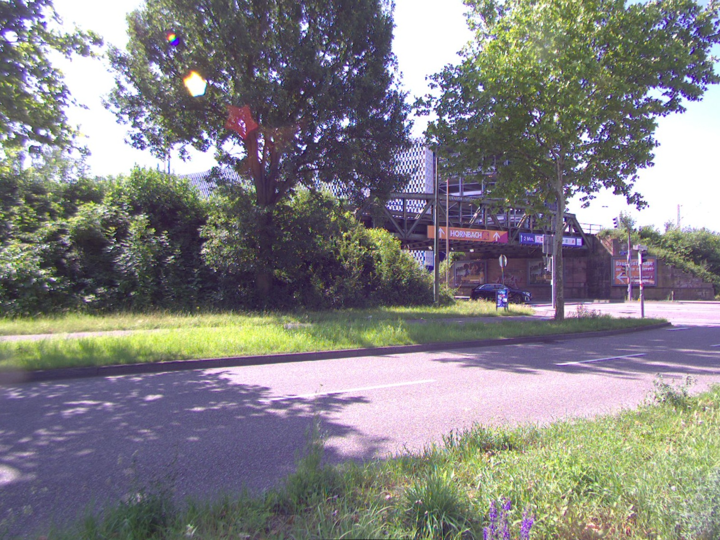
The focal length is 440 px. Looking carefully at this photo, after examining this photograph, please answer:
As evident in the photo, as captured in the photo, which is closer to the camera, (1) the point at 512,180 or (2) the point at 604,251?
(1) the point at 512,180

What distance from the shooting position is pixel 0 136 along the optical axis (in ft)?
36.4

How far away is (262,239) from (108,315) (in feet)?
22.1

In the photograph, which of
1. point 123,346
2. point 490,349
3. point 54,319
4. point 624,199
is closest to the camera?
point 123,346

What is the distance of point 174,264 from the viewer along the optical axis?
21014mm

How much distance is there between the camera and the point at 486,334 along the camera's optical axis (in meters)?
12.1

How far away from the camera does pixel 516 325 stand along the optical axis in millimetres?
14709

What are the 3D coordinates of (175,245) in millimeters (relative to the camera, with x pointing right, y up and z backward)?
(-9008, 1123, -21856)

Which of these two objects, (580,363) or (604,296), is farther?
(604,296)

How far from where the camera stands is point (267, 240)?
66.4 feet

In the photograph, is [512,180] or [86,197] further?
[86,197]

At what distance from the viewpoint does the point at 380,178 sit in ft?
68.2

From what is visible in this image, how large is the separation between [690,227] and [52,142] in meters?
63.7

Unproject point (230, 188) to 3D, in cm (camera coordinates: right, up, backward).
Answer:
(-614, 370, -2127)

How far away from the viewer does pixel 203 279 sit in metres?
21.6

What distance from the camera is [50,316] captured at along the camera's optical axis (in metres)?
15.9

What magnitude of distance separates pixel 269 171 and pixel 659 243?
4328cm

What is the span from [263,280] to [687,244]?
1730 inches

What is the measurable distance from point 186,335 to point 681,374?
31.0 ft

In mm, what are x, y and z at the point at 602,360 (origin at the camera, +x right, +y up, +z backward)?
(4759, -1711, -8568)

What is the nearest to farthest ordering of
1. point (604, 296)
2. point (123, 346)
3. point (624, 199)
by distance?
point (123, 346) < point (624, 199) < point (604, 296)

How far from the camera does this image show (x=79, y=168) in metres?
24.6

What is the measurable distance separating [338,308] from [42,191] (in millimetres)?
16159
